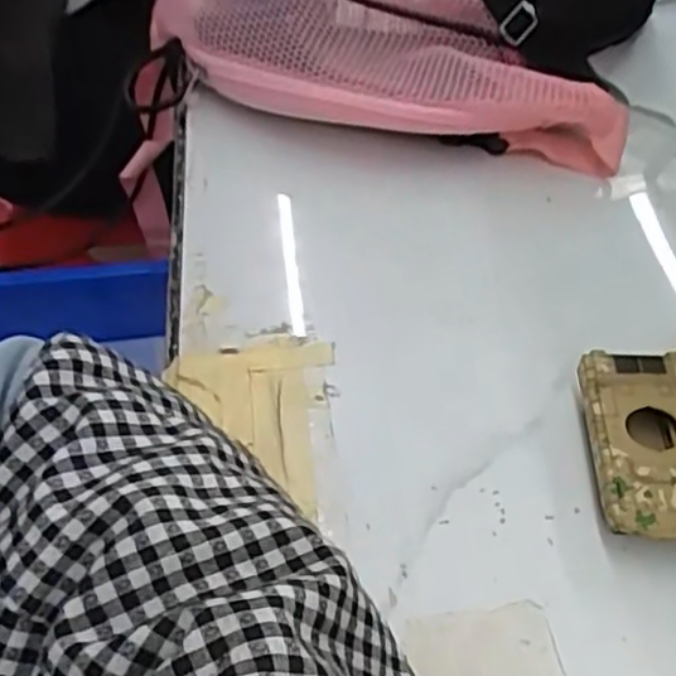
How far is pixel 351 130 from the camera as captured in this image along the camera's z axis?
516mm

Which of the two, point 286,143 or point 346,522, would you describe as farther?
point 286,143

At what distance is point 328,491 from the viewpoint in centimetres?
33.7

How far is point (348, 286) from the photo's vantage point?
43.4 centimetres

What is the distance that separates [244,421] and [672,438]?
0.621 ft

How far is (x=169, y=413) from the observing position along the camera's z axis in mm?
301

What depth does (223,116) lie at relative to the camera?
54.8cm

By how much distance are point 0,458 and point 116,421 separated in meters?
0.04

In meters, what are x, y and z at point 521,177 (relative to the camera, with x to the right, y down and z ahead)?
(0.113, -0.092, 0.500)

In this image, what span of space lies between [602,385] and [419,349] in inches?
3.92

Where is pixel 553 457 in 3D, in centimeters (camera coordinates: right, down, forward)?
(9.7, 5.5, 34.6)

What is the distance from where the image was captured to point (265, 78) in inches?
20.84

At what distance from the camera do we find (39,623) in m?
0.23

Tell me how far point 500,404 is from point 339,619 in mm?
177

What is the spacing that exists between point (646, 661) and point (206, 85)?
43.8cm

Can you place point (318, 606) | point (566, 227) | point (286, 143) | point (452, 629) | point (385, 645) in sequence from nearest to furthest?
point (318, 606)
point (385, 645)
point (452, 629)
point (566, 227)
point (286, 143)

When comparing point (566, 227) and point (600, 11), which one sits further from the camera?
point (600, 11)

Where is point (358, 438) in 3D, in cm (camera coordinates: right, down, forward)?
(1.0, 4.8, 35.9)

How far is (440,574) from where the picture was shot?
0.30 meters

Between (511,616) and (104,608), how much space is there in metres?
0.15

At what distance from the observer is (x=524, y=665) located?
0.27 m

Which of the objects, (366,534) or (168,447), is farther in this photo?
(366,534)

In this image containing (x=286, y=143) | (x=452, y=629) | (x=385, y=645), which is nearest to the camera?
(x=385, y=645)
